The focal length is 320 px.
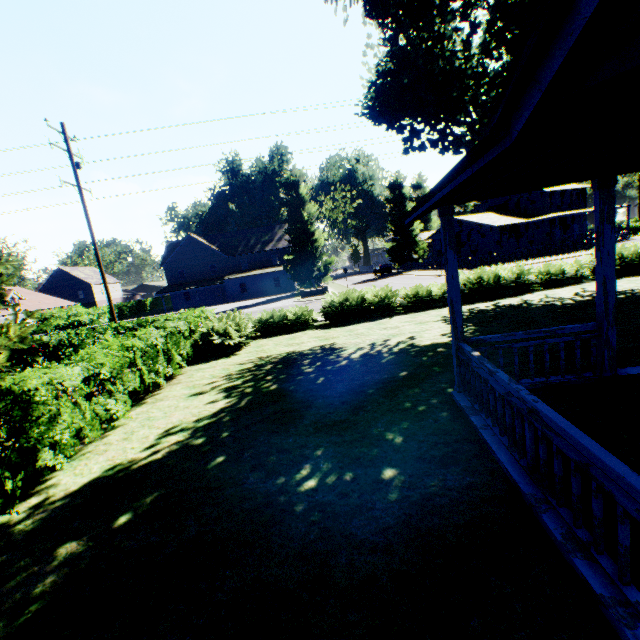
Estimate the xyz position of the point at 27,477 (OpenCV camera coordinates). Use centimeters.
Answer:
(-487, 262, 533)

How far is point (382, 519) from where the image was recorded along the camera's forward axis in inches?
144

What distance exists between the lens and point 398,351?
9891 mm

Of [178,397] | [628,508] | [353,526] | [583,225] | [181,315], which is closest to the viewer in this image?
[628,508]

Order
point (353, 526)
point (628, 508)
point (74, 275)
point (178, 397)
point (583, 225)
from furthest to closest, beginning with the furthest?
1. point (74, 275)
2. point (583, 225)
3. point (178, 397)
4. point (353, 526)
5. point (628, 508)

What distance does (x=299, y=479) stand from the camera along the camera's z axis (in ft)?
15.1

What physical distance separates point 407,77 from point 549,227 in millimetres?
44673

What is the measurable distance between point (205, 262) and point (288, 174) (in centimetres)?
2002

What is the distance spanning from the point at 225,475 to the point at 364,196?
80.6 m

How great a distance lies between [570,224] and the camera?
46.5 meters

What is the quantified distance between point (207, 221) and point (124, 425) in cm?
6180

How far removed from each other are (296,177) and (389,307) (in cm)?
3069

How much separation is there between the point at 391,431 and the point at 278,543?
8.53 ft

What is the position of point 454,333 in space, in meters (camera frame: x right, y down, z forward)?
(2.47, 0.25, 5.87)

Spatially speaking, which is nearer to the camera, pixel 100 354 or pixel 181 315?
pixel 100 354

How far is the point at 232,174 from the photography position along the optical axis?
62.0 m

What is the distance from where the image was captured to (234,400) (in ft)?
26.5

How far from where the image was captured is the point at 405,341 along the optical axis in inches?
428

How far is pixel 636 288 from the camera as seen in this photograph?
43.0 ft

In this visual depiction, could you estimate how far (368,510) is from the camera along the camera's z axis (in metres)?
3.83

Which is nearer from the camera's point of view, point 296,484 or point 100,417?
point 296,484

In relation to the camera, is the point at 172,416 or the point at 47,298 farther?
the point at 47,298

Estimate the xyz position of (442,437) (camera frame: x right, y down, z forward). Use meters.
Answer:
(1.93, 1.85, 5.05)
